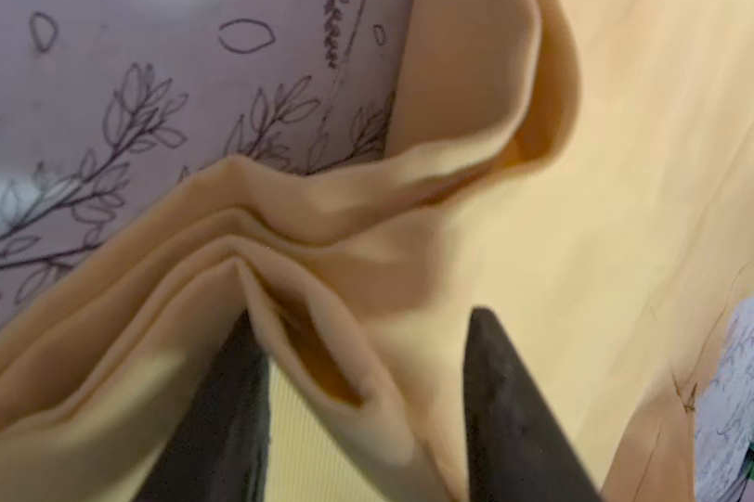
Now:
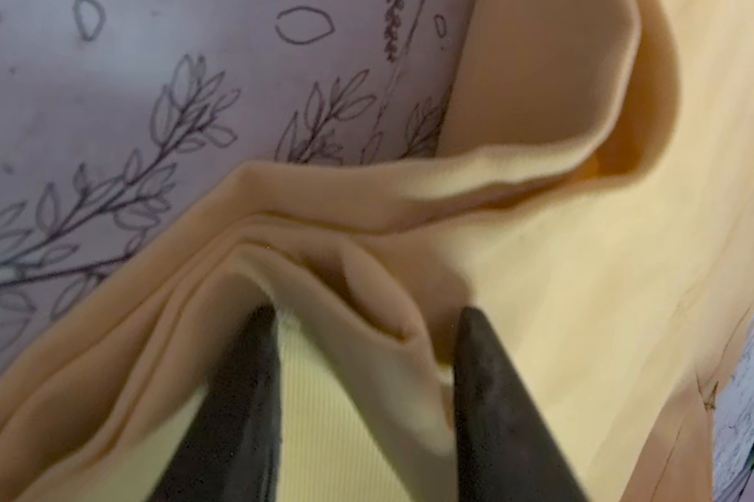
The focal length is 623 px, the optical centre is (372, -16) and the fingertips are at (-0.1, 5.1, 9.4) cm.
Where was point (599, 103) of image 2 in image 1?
[510, 94]
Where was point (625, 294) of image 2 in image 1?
[586, 292]
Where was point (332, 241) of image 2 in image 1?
[283, 236]
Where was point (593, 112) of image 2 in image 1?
[506, 103]
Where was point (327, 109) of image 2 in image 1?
[272, 113]
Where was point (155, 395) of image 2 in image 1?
[109, 372]
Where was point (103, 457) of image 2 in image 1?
[73, 417]
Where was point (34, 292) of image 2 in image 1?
out of view
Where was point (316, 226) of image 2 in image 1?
[260, 219]
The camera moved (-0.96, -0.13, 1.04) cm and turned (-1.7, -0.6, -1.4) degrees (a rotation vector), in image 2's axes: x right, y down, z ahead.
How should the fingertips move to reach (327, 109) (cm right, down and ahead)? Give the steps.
Match in image 1: (272, 113)
Lens distortion: small
Corrected for the turn = (272, 113) rotated by (1.7, 0.6, 1.4) degrees = (276, 91)
Shift in x = 276 − 327 = -51 px
Pixels from centre = 276 − 372 = -96 px
Depth = (focal length × move right − pixels from centre × move ahead) / shift = (623 × (-0.96) − (-96) × 1.04) / (-51) = (-598.08 − (-99.84)) / (-51) = -498.24 / (-51) = 9.8 cm
Right of the camera ≈ -0.7 cm
Down from the camera ≈ 1.8 cm
From the fingertips = (right, down, depth) − fingertips = (-0.7, 1.8, 9.8) − (-0.1, 5.1, 9.4) = (-0.6, -3.3, 0.4) cm
Between the fingers? no
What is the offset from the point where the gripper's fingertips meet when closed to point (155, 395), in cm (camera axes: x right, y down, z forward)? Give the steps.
Match in image 1: (109, 372)
Lens distortion: small
Corrected for the turn = (109, 372) rotated by (1.7, 0.6, 1.4) degrees = (112, 339)
Shift in y = 339 − 395 = -56 px
Pixels from centre = 339 − (-16) = 355 px
Depth = (focal length × move down − pixels from centre × move ahead) / shift = (623 × (-0.13) − 355 × 1.04) / (-56) = (-80.99 − 369.2) / (-56) = -450.19 / (-56) = 8.0 cm
Right of the camera ≈ -2.8 cm
Down from the camera ≈ 5.0 cm
From the fingertips = (right, down, depth) − fingertips = (-2.8, 5.0, 8.0) − (-0.1, 5.1, 9.4) = (-2.7, -0.1, -1.4) cm
Between the fingers? maybe
